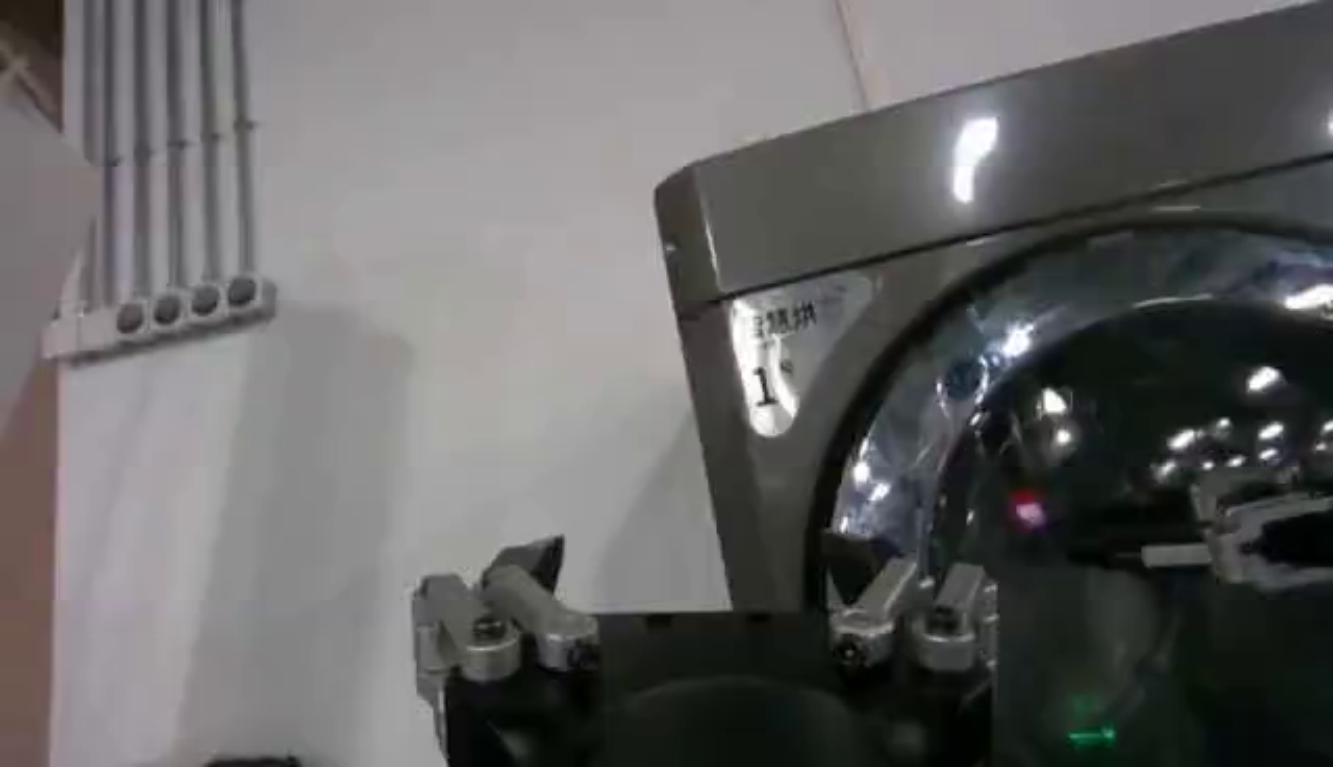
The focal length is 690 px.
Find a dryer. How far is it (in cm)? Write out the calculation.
Pixel: (1002, 276)
Endpoints: (977, 87), (1084, 505)
Apparent span = sqrt((1084 - 977)^2 + (505 - 87)^2) = 431 px
Real span: about 35.0 cm
Distance = focal length * real span / apparent span = 690 * 35.0 / 431 = 56.0 cm
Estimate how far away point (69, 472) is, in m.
1.586
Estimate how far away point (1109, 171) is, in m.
0.555
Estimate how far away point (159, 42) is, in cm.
171.5
